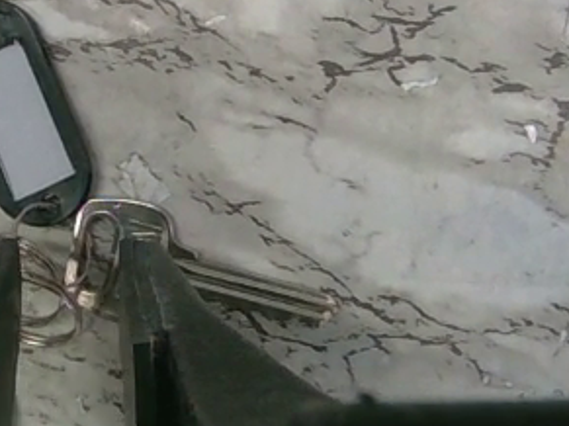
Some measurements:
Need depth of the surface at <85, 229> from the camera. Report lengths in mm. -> That's 168 mm.
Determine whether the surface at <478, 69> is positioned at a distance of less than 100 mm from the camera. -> no
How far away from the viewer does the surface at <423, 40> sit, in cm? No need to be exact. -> Estimated at 16 cm.
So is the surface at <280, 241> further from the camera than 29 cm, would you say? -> no
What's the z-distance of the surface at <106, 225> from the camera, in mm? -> 168 mm or so.
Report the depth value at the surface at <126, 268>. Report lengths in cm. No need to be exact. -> It's roughly 14 cm from the lens.
